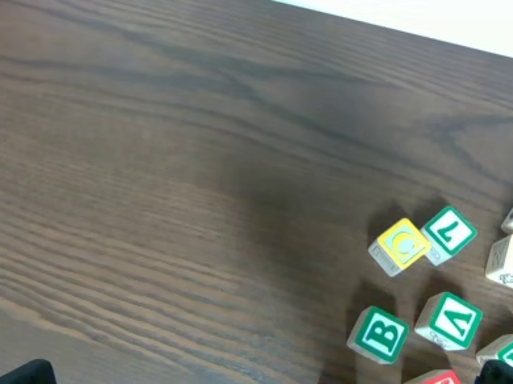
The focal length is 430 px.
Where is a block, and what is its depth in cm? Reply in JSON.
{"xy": [450, 314], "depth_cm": 29.5}
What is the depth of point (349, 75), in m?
0.393
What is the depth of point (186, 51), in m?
0.399
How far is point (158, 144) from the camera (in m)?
0.370
